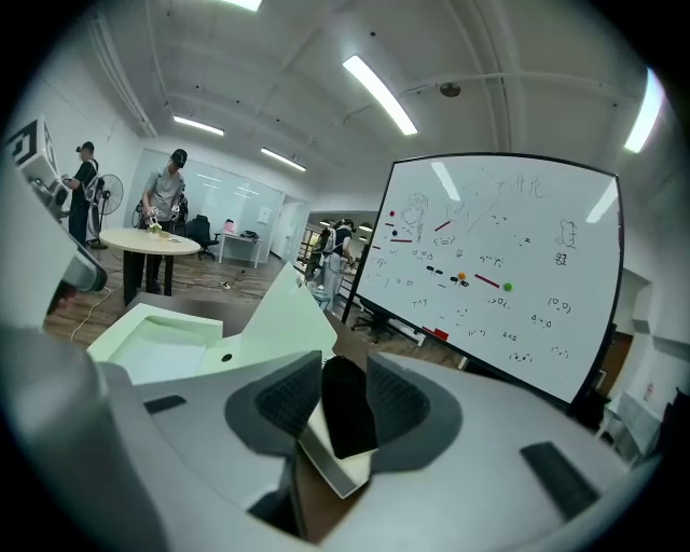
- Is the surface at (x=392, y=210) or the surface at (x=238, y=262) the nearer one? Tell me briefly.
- The closer one is the surface at (x=392, y=210).
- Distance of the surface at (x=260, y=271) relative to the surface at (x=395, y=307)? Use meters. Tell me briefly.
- Approximately 3.77 meters.
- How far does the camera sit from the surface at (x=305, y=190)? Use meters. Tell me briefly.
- Approximately 4.95 meters.
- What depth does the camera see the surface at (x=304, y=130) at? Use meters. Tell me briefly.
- It's roughly 3.22 meters from the lens.
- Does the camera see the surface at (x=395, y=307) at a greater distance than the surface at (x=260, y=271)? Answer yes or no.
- no
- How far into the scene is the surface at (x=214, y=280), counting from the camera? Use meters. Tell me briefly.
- 2.32 meters from the camera.
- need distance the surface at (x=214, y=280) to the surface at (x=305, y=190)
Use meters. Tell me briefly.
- Looks like 3.99 meters.
